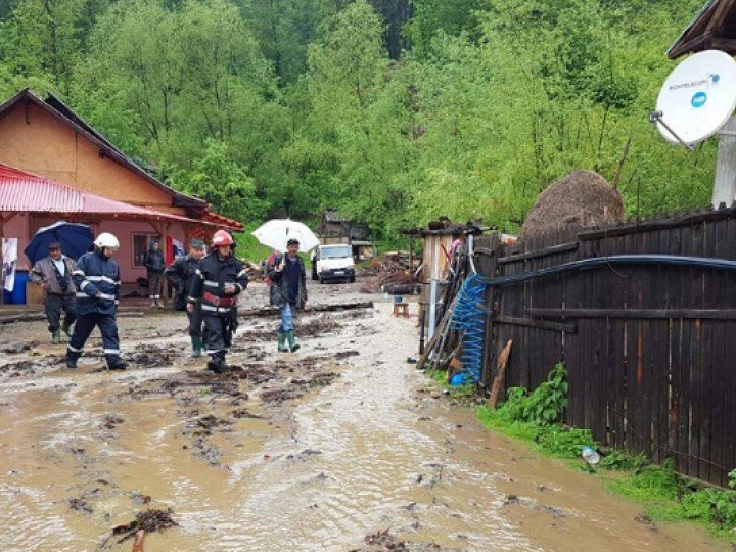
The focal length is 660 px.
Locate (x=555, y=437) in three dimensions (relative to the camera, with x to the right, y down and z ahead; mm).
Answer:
(1783, 1536, 6416)

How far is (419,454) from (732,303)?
2.92 m

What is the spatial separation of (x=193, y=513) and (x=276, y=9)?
73.6m

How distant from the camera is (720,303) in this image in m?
4.85

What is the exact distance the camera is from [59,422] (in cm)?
698

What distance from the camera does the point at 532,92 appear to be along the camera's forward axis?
16.7 m

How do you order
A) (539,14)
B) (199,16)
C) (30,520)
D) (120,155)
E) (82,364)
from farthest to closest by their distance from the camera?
(199,16) > (120,155) > (539,14) > (82,364) > (30,520)

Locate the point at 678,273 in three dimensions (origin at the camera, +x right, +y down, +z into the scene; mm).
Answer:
(2381, -20, 5228)

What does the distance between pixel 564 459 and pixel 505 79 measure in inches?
559

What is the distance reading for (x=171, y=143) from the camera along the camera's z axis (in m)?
46.6

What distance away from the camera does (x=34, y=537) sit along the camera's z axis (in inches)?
161

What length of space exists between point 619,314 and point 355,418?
10.3 ft

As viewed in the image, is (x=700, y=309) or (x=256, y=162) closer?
(x=700, y=309)

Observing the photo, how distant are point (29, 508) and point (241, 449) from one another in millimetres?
2029

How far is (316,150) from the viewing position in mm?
51854

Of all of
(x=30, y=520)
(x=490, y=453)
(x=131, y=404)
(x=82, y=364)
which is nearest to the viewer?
(x=30, y=520)

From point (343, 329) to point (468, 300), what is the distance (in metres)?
7.91

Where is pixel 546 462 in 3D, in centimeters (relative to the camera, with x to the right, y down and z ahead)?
(160, 168, 605)

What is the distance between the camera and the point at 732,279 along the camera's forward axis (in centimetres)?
475

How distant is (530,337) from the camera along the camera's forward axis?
24.1ft

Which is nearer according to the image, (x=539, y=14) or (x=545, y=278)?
(x=545, y=278)

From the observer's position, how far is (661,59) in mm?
17870

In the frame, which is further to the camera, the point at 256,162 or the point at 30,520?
the point at 256,162
